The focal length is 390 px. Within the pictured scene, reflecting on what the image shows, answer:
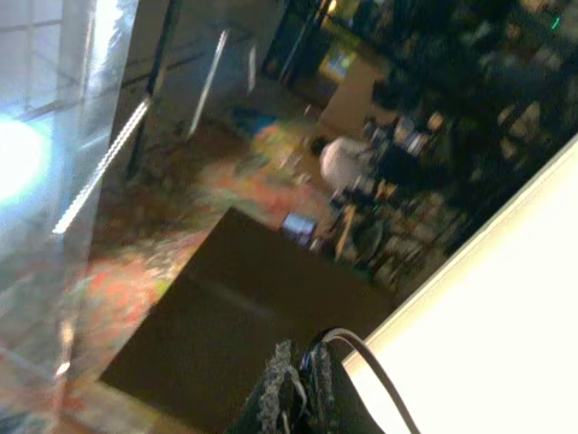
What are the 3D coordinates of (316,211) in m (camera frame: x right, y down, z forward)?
(0.217, -0.043, 3.072)

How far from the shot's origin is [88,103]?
214.2cm

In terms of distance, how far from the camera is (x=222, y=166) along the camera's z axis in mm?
3090

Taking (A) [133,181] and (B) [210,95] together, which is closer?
(A) [133,181]

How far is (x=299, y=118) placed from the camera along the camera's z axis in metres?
3.458

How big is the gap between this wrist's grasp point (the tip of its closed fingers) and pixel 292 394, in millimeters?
29

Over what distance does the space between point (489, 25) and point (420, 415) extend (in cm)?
170.4

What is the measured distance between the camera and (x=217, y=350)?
1.091 m

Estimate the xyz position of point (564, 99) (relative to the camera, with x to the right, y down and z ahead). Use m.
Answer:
(1.197, -0.511, 1.619)

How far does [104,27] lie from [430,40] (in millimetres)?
1638

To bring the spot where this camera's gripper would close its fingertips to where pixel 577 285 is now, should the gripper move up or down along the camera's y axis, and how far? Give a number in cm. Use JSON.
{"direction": "down", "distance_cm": 3.4}

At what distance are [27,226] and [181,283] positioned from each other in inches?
52.98

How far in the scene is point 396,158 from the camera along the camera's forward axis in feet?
7.122

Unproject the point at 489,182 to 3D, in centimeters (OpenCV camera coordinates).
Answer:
(101.2, -17.3, 191.0)

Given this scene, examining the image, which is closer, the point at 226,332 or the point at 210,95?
the point at 226,332

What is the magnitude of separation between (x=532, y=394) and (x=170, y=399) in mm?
833

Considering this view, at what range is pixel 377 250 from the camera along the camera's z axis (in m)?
2.437

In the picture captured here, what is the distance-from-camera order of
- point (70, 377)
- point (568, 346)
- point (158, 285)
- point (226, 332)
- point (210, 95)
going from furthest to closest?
point (210, 95), point (158, 285), point (70, 377), point (226, 332), point (568, 346)

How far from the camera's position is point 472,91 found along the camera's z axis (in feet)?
5.846

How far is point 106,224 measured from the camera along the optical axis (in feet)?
8.606

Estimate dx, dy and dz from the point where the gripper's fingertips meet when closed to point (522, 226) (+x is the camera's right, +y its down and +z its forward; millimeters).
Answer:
(227, -26, 280)

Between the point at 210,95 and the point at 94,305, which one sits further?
the point at 210,95

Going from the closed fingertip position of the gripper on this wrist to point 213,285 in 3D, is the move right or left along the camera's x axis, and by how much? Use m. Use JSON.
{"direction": "left", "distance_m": 0.233}

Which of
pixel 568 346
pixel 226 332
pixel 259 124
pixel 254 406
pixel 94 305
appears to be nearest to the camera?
pixel 254 406

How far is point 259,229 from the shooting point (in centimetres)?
140.3

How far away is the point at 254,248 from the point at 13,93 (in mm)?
1352

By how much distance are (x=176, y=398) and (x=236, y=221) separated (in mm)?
602
